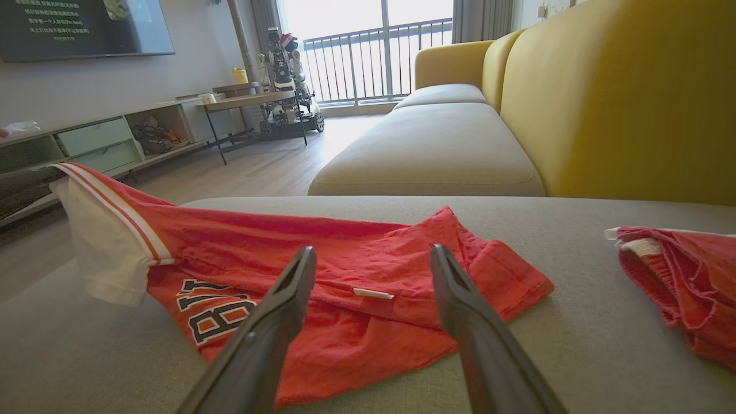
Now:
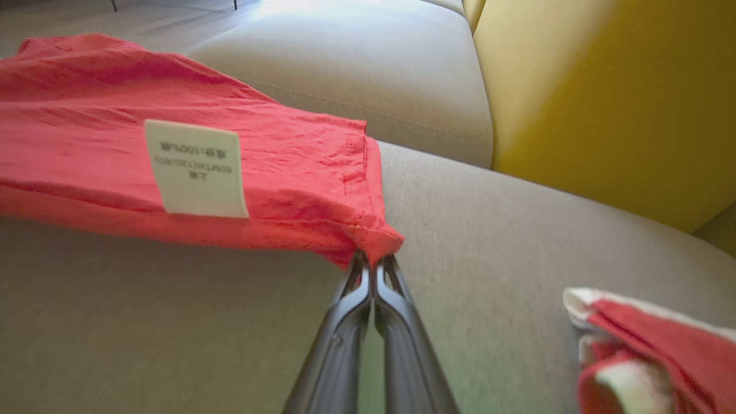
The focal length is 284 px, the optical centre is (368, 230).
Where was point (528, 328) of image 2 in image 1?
[590, 255]
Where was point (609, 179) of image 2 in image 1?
[647, 184]
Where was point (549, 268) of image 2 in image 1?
[598, 231]
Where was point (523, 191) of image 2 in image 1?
[571, 200]
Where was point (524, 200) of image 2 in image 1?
[574, 204]
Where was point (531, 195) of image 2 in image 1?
[578, 201]
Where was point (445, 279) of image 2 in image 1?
[532, 242]
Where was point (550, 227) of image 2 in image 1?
[596, 214]
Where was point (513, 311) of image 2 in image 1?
[579, 249]
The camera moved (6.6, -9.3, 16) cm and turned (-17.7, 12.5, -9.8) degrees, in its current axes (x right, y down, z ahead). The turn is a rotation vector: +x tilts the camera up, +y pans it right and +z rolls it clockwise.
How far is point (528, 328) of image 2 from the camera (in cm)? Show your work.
Match in image 1: (590, 255)
Lens distortion: small
Without the rotation = (590, 255) rotated by (17.7, -12.5, 9.8) degrees = (505, 197)
Shift in y = 197 - 328 = -131 px
Pixels from centre = 197 - 230 = -33 px
Depth = (focal length * move down - pixels from centre * move ahead) / shift = (284 * (-9.3) - (-33) * 16) / (-131) = (-2641.2 - (-528)) / (-131) = -2113.2 / (-131) = 16.1 cm
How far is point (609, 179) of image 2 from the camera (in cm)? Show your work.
Match in image 1: (647, 184)
Lens distortion: too large to triangulate
Depth: about 38.5 cm
